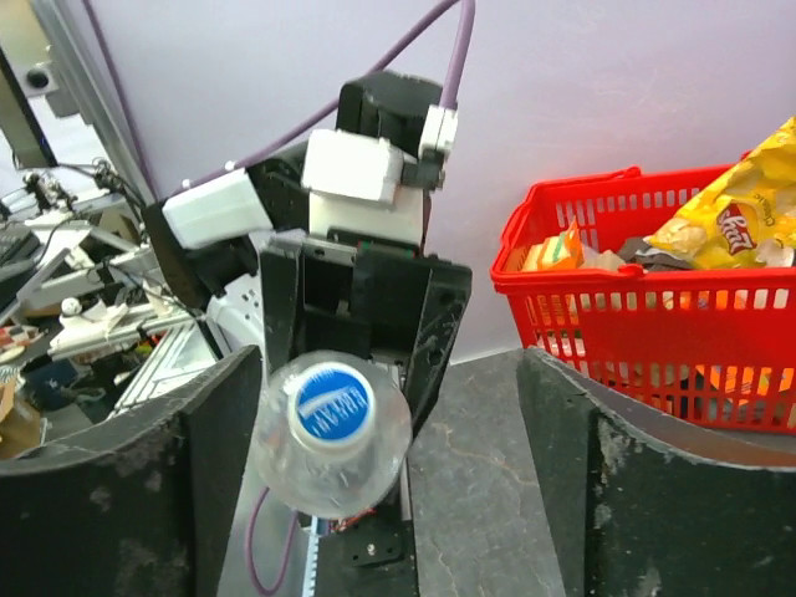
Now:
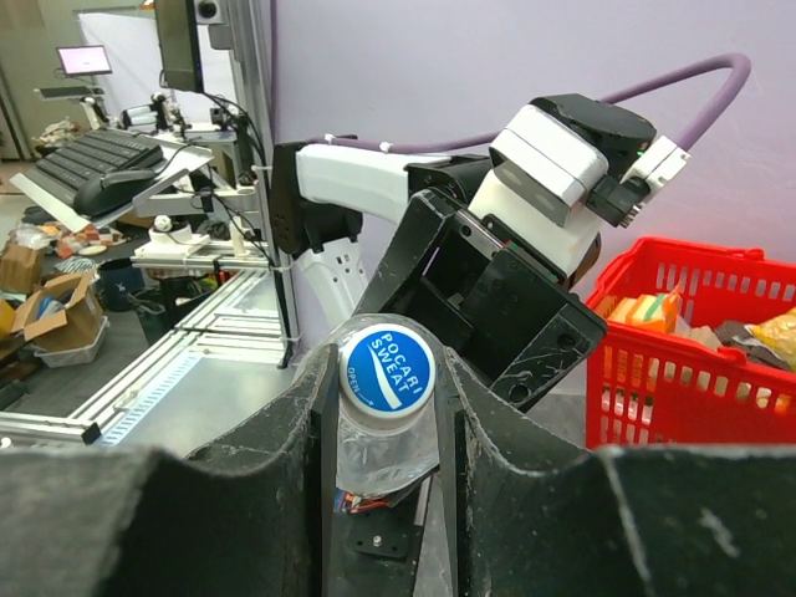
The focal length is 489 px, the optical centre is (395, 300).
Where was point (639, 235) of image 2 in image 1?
[530, 183]
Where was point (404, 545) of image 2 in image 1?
[398, 543]
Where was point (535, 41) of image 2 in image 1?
[378, 30]
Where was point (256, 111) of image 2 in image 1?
[126, 169]
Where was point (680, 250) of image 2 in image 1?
[570, 187]
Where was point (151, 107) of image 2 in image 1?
[26, 190]
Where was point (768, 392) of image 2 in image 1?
[670, 294]
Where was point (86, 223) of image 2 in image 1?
out of view
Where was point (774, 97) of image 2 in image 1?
[604, 28]
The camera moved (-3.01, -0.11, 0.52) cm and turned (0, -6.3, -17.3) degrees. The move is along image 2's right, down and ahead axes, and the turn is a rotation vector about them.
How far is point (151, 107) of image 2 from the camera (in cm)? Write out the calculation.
Same point in image 1: (26, 190)
Lens distortion: small
Corrected for the turn = (26, 190) rotated by (0, 6.3, 17.3) degrees = (148, 107)
Shift in x = 148 − 151 = -3 px, too small to triangulate
Depth by eye ≈ 371.0 cm
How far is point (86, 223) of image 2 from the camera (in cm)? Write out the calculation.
Same point in image 1: out of view, so can't triangulate
Depth by eye ≈ 58.5 cm
